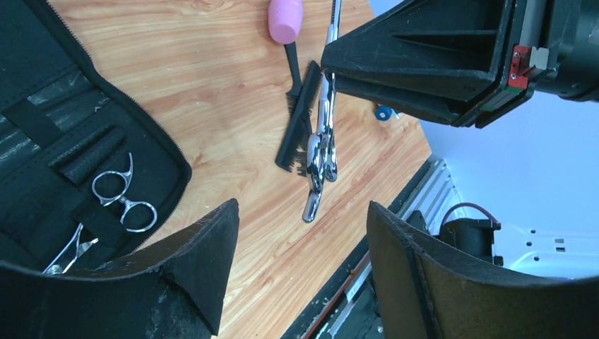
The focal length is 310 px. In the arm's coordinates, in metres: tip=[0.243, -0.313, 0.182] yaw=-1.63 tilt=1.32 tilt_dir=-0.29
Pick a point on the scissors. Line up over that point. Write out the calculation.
Scissors: pixel (75, 248)
Going straight down, the gripper lands at: (177, 238)
Gap right in the image ≈ -0.071 m
Gap up in the image ≈ -0.014 m
Image right, in the arm's axes = (cos(yaw), sin(yaw)) = (cos(-1.63), sin(-1.63)) = (-0.059, -0.998)
Image up, in the arm's axes = (-sin(yaw), cos(yaw)) = (0.998, -0.059)
Move = gap right × image right + gap up × image up = -0.071 × (-0.059, -0.998) + (-0.014) × (0.998, -0.059) = (-0.010, 0.072) m
Goal = tip + move = (0.243, -0.313) + (-0.010, 0.072) = (0.233, -0.241) m
Length of the move = √((-0.010)² + 0.072²) = 0.073 m
Lined up to begin with (within 0.02 m)? 0.073 ≥ 0.02, so no
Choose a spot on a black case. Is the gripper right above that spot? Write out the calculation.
Black case: pixel (73, 123)
Going straight down, the gripper lands at: (177, 238)
Gap right in the image ≈ -0.093 m
Gap up in the image ≈ 0.078 m
Image right, in the arm's axes = (cos(yaw), sin(yaw)) = (cos(-1.63), sin(-1.63)) = (-0.059, -0.998)
Image up, in the arm's axes = (-sin(yaw), cos(yaw)) = (0.998, -0.059)
Move = gap right × image right + gap up × image up = -0.093 × (-0.059, -0.998) + 0.078 × (0.998, -0.059) = (0.083, 0.088) m
Goal = tip + move = (0.243, -0.313) + (0.083, 0.088) = (0.326, -0.225) m
Length of the move = √(0.083² + 0.088²) = 0.121 m
Lined up (within 0.02 m)? 0.121 ≥ 0.02, so no
